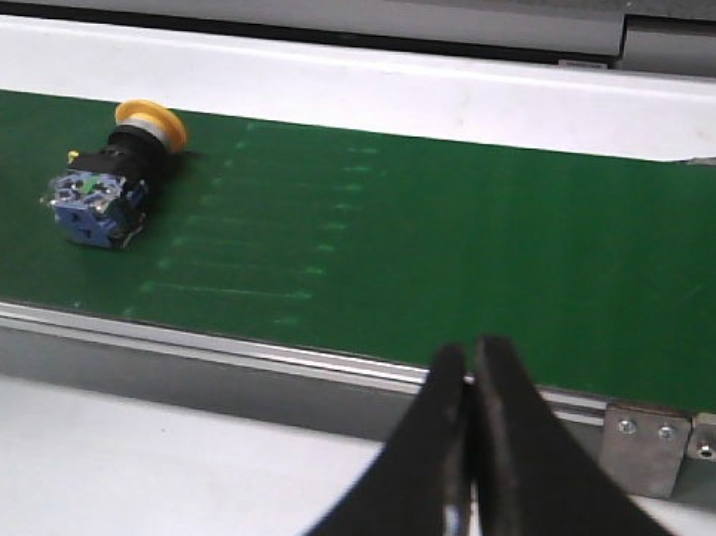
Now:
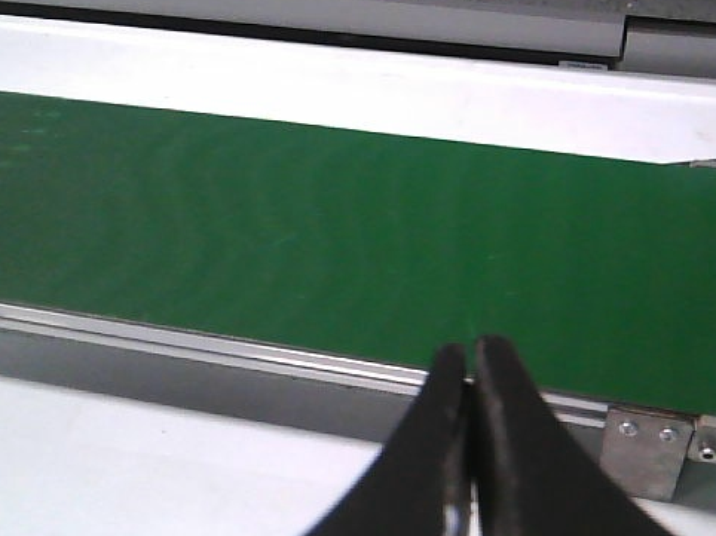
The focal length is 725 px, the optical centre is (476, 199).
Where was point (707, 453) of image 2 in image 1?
[706, 451]
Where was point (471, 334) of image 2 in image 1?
[473, 334]
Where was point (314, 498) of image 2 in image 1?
[315, 496]
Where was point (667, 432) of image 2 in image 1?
[666, 430]
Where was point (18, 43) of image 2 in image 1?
[19, 43]
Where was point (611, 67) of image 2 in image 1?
[610, 66]
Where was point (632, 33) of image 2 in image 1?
[631, 32]
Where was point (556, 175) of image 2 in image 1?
[555, 175]
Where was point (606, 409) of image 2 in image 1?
[605, 406]
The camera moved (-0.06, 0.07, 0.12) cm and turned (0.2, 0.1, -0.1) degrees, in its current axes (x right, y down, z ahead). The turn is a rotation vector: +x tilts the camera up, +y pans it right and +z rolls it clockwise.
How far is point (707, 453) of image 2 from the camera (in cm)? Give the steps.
Match in image 1: (706, 451)
Lens distortion: small
Corrected for the turn = (706, 451) rotated by (-0.2, -0.1, 0.1) degrees = (704, 454)
Shift in x = 704 - 707 = -3 px, too small to triangulate
Estimated depth ≈ 29.1 cm
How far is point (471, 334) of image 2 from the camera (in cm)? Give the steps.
Match in image 1: (473, 334)
Lens distortion: small
Corrected for the turn = (473, 334) rotated by (-0.2, -0.1, 0.1) degrees = (471, 337)
Shift in y = 337 - 334 = 3 px, too small to triangulate
Estimated depth ≈ 31.8 cm
